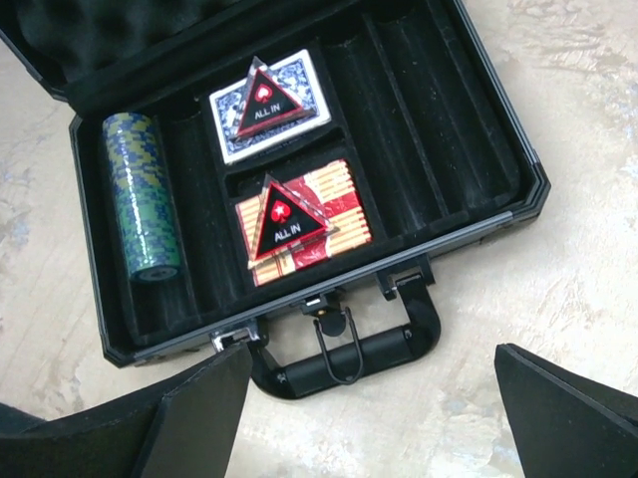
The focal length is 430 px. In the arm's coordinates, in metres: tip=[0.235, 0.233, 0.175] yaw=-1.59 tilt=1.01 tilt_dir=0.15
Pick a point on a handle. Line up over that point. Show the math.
Handle: at (402, 344)
Where the gripper would land: (433, 352)
Error right in the picture ≈ -0.019 m
Error up in the picture ≈ 0.005 m
Picture right, in the arm's axes = (cos(yaw), sin(yaw)) = (cos(-1.59), sin(-1.59)) = (-0.019, -1.000)
Picture up, in the arm's axes = (-sin(yaw), cos(yaw)) = (1.000, -0.019)
Move = error right × picture right + error up × picture up = -0.019 × (-0.019, -1.000) + 0.005 × (1.000, -0.019) = (0.005, 0.019) m
Target = tip + move = (0.235, 0.233) + (0.005, 0.019) = (0.240, 0.252) m
Length of the move = √(0.005² + 0.019²) = 0.01965 m
Lined up before moving (within 0.02 m)? 0.01965 < 0.02, so yes
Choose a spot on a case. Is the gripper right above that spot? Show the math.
Case: at (423, 129)
Where the gripper would land: (433, 352)
Error right in the picture ≈ 0.000 m
Error up in the picture ≈ 0.160 m
Picture right, in the arm's axes = (cos(yaw), sin(yaw)) = (cos(-1.59), sin(-1.59)) = (-0.019, -1.000)
Picture up, in the arm's axes = (-sin(yaw), cos(yaw)) = (1.000, -0.019)
Move = error right × picture right + error up × picture up = 0.000 × (-0.019, -1.000) + 0.160 × (1.000, -0.019) = (0.160, -0.003) m
Target = tip + move = (0.235, 0.233) + (0.160, -0.003) = (0.395, 0.230) m
Length of the move = √(0.160² + (-0.003)²) = 0.160 m
Lined up (within 0.02 m)? 0.160 ≥ 0.02, so no
